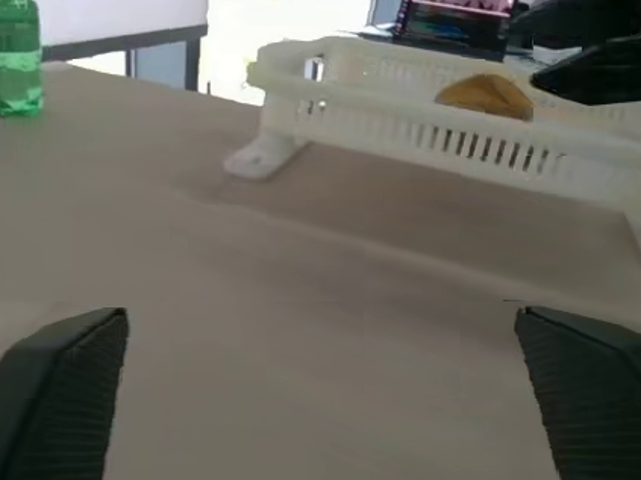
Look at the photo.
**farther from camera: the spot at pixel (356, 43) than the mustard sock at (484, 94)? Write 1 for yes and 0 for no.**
1

